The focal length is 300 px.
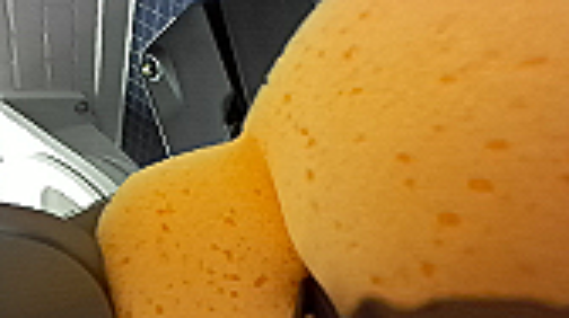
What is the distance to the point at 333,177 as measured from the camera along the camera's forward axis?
0.227 ft

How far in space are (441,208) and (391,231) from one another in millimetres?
11

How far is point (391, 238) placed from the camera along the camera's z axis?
0.06m

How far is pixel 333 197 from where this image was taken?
0.228ft

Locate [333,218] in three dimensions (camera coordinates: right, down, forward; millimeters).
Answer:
(14, 13, 70)

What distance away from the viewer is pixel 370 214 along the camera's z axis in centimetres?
6.4

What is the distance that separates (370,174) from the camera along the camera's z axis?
6.3 centimetres

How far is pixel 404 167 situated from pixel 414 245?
1.6 cm

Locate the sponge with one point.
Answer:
(408, 153)

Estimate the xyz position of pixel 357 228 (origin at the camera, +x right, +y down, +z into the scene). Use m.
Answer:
(0.018, 0.015, 0.066)

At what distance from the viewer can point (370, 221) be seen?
0.06 m

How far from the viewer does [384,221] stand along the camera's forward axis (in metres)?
0.06

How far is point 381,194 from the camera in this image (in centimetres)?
6.2
